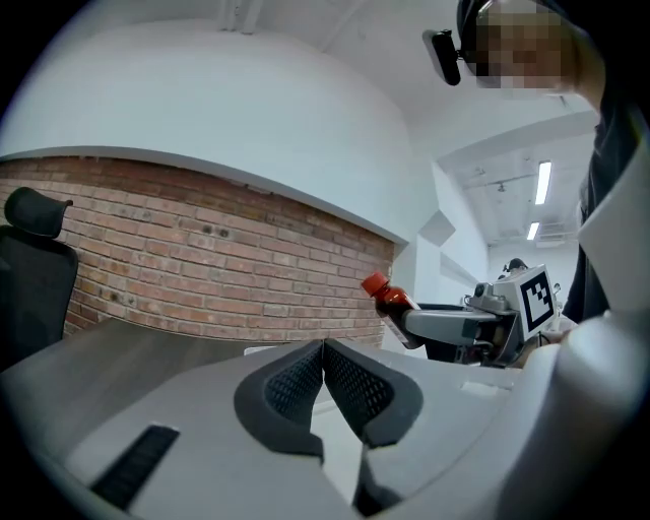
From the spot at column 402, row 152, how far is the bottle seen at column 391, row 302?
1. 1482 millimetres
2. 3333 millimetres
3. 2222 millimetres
1
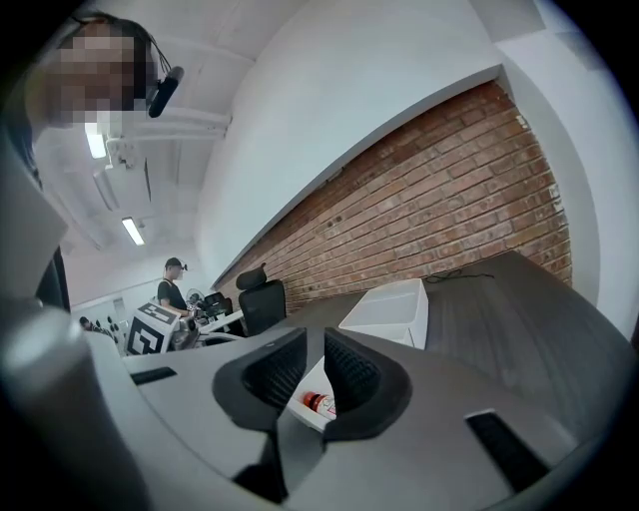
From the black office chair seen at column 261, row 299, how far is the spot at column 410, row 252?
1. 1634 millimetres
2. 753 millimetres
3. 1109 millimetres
3
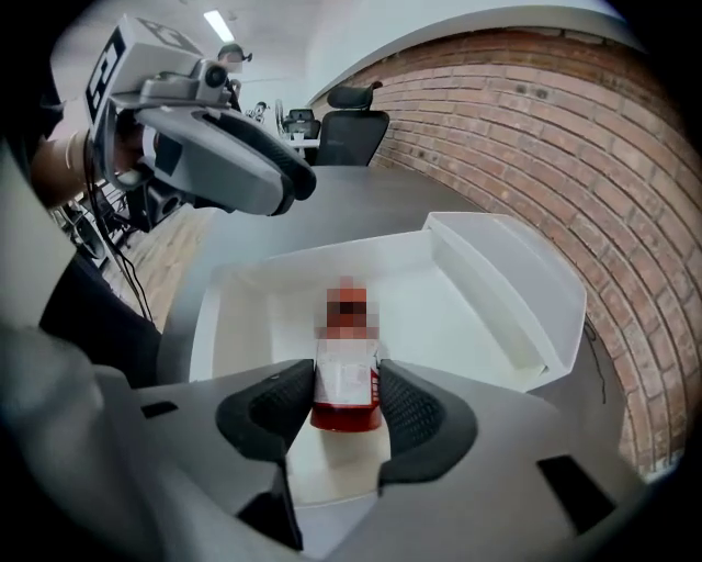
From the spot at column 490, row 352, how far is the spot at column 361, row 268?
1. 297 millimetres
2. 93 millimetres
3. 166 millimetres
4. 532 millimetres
3
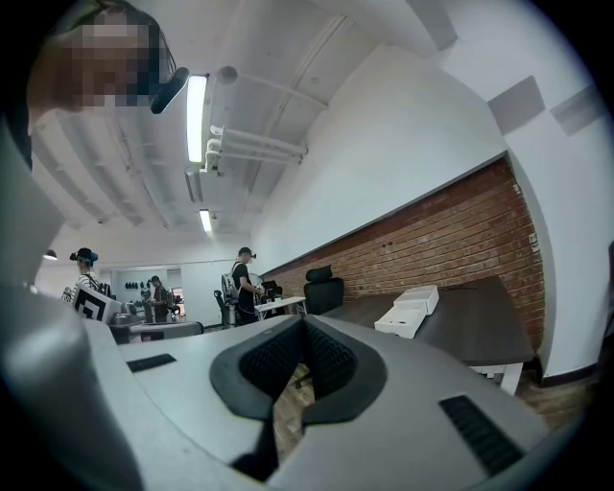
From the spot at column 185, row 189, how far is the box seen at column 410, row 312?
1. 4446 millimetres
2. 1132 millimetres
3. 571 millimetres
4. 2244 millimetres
1
